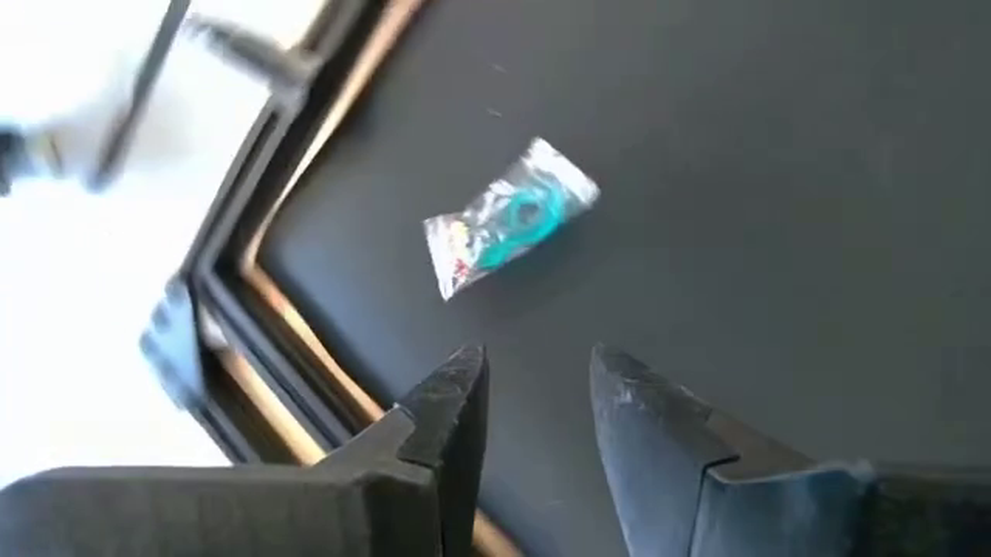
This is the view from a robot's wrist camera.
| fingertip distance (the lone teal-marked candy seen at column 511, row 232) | 4.1 in |
